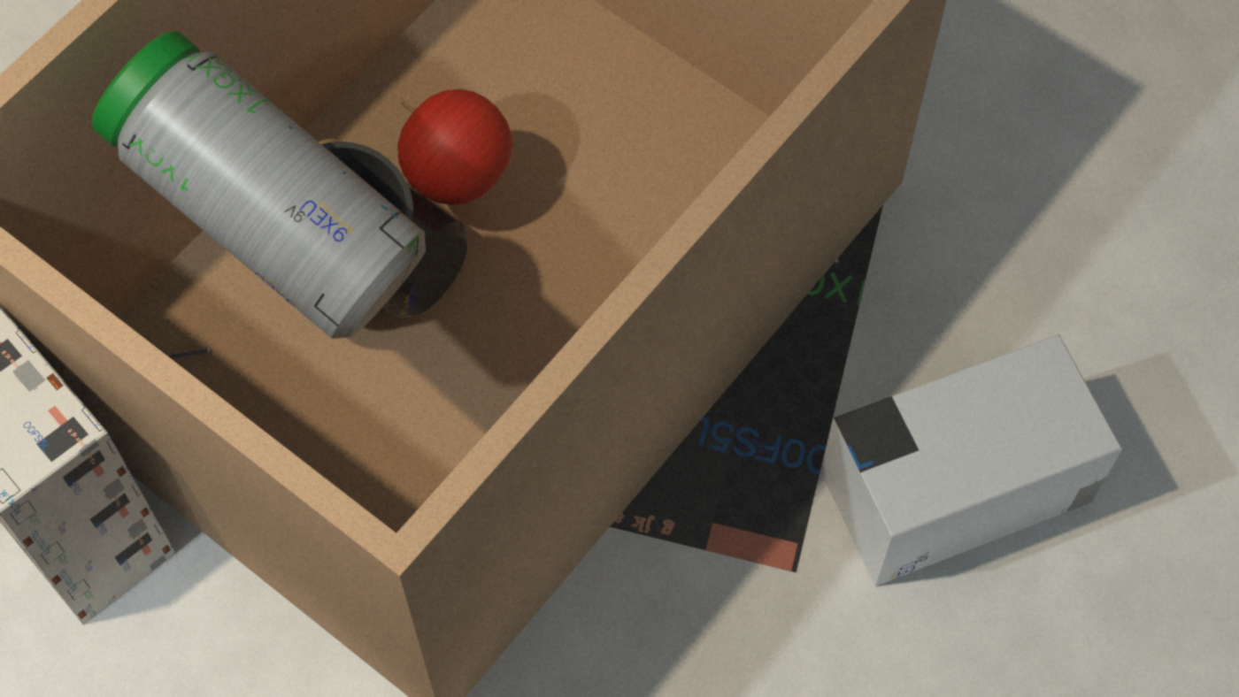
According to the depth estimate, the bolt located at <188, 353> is 43.3 inches from the camera.
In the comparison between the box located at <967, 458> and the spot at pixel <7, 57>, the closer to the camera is the box located at <967, 458>.
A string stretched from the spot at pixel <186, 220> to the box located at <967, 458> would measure 17.4 inches.
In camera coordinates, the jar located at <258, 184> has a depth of 35.6 inches.
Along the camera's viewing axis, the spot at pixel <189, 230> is 44.3 inches out.
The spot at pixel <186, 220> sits 43.9 inches from the camera.
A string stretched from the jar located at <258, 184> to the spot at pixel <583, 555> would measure 10.8 inches.
